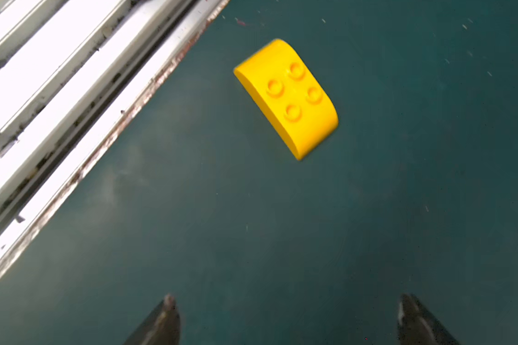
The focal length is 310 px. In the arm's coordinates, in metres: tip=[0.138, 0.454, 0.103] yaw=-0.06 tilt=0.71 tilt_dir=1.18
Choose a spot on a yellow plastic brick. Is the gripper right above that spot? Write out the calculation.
Yellow plastic brick: at (285, 90)
Going straight down, the gripper lands at: (239, 265)
Gap right in the image ≈ 0.022 m
Gap up in the image ≈ 0.096 m
Image right, in the arm's axes = (cos(yaw), sin(yaw)) = (cos(-0.06), sin(-0.06)) = (0.998, -0.060)
Image up, in the arm's axes = (-sin(yaw), cos(yaw)) = (0.060, 0.998)
Move = gap right × image right + gap up × image up = 0.022 × (0.998, -0.060) + 0.096 × (0.060, 0.998) = (0.028, 0.094) m
Goal = tip + move = (0.138, 0.454) + (0.028, 0.094) = (0.166, 0.548) m
Length of the move = √(0.028² + 0.094²) = 0.098 m
Lined up (within 0.02 m)? 0.098 ≥ 0.02, so no
